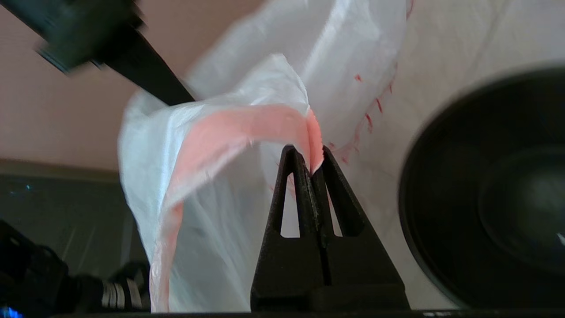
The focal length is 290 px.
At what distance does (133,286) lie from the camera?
43.8 centimetres

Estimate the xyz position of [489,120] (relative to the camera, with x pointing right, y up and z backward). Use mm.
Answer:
(263, 50, -356)

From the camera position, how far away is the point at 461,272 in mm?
331

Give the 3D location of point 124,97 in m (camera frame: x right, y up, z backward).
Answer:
(-0.293, 0.114, -0.515)

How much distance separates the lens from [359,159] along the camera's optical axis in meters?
0.686

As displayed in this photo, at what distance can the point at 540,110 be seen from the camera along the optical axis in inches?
13.16

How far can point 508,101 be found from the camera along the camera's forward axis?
0.324 metres

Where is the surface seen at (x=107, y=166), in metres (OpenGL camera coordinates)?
(-0.336, -0.013, -0.535)

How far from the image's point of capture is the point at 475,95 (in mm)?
312

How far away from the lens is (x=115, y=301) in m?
0.413

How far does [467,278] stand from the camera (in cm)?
32.5

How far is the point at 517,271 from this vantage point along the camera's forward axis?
0.396m
